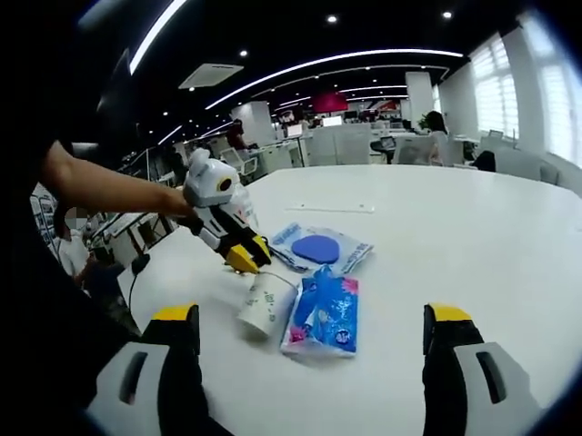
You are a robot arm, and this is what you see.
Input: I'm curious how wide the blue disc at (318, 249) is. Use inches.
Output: 4.0
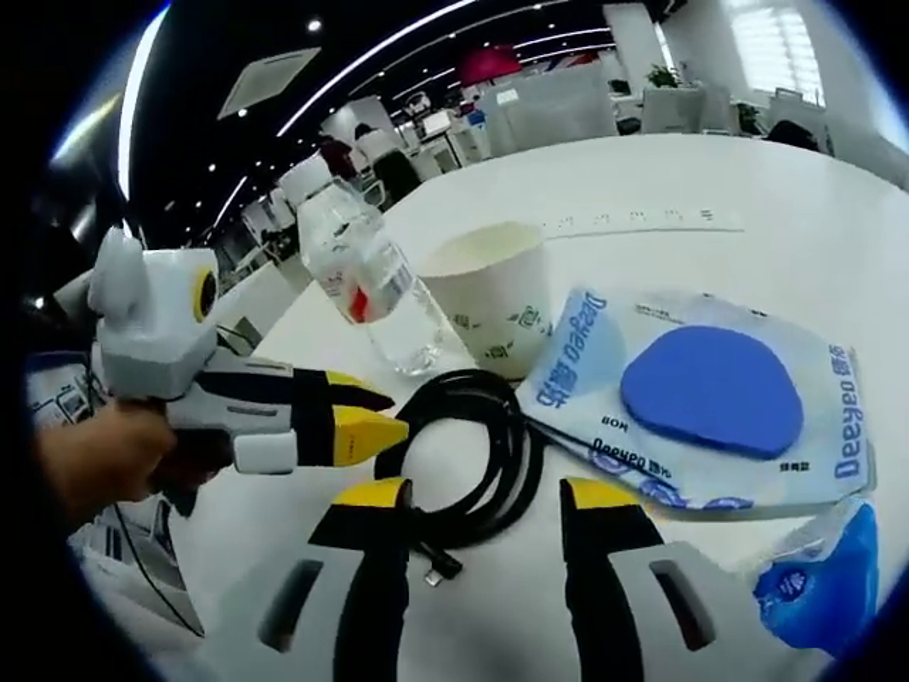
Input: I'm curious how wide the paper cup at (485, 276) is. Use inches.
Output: 2.7
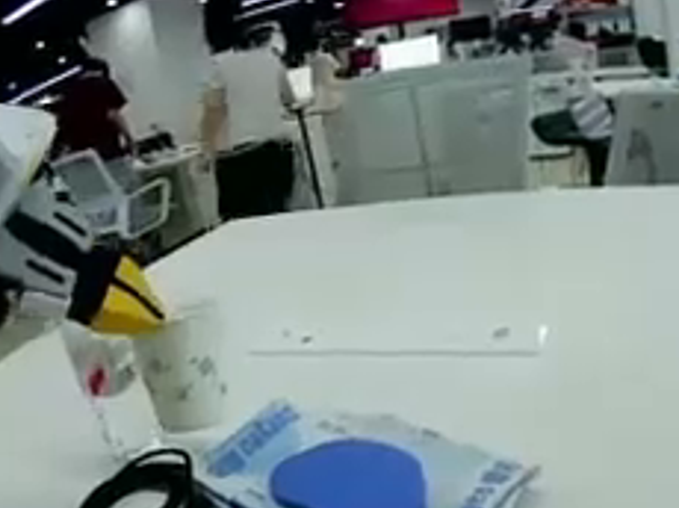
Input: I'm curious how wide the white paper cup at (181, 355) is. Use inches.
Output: 2.3
